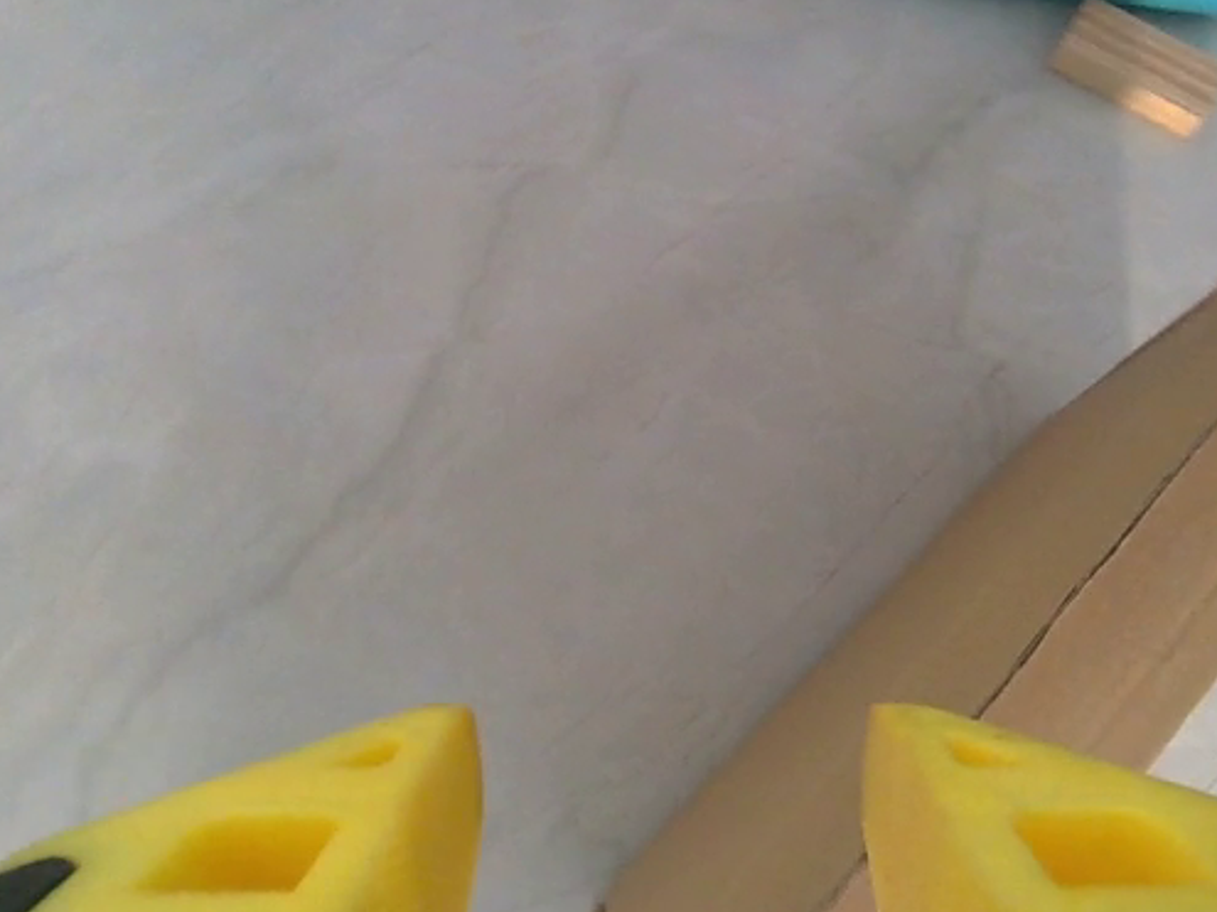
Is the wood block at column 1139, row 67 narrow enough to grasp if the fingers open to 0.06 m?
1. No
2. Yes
2
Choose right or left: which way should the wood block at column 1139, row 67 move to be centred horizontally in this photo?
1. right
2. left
2
